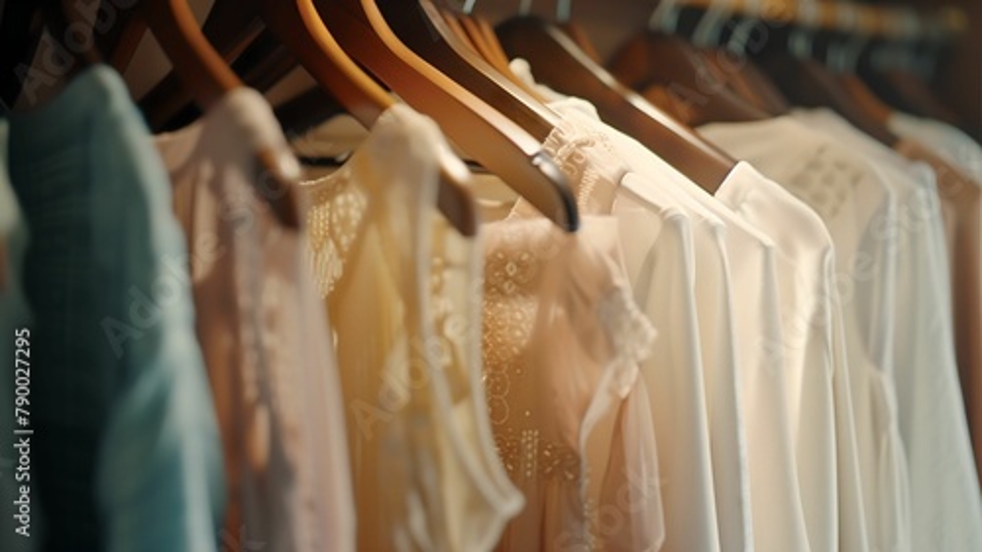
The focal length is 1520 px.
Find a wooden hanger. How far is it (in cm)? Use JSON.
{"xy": [611, 99], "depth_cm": 122.5}
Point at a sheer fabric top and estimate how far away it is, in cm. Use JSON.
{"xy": [570, 368], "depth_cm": 101.4}
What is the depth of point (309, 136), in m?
1.164
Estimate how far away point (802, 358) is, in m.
1.102
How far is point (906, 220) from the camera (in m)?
1.219
